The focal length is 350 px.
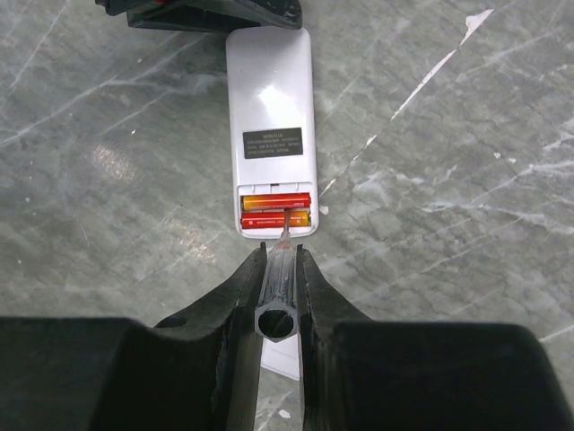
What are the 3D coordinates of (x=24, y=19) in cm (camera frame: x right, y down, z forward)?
(-19.0, -13.7, 24.7)

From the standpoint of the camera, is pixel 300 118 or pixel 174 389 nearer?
pixel 174 389

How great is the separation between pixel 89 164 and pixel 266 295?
0.197m

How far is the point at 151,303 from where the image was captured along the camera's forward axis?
244 mm

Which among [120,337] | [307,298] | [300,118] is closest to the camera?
[120,337]

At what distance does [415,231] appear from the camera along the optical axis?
237 mm

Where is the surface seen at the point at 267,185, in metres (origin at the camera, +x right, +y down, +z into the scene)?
(-0.016, -0.018, 0.222)

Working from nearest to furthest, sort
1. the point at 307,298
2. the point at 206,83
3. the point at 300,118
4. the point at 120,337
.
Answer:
the point at 120,337 < the point at 307,298 < the point at 300,118 < the point at 206,83

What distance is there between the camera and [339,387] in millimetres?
34

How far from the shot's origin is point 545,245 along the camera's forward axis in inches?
9.21

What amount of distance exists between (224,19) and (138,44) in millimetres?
70

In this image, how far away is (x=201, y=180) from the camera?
0.795 feet

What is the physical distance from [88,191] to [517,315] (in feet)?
1.007

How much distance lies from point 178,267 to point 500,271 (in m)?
0.219

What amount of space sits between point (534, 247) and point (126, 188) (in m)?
0.281

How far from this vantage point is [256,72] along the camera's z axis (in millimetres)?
224

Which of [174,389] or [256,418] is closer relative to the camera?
[174,389]

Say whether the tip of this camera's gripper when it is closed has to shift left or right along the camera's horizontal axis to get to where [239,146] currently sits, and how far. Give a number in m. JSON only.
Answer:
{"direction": "left", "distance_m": 0.029}

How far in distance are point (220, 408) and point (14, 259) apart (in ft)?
0.842

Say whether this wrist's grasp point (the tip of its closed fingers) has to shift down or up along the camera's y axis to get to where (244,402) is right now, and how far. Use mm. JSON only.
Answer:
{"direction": "down", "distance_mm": 27}

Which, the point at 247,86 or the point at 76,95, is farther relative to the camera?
the point at 76,95

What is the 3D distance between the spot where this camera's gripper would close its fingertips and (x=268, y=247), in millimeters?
93

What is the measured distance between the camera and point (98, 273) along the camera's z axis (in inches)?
9.67

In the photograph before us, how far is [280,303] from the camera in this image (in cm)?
11.5

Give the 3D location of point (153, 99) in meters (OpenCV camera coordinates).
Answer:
(-0.097, -0.079, 0.244)

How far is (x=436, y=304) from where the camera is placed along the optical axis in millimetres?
237

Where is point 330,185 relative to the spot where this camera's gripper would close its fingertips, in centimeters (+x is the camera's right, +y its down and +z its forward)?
(3.0, -3.7, 9.0)
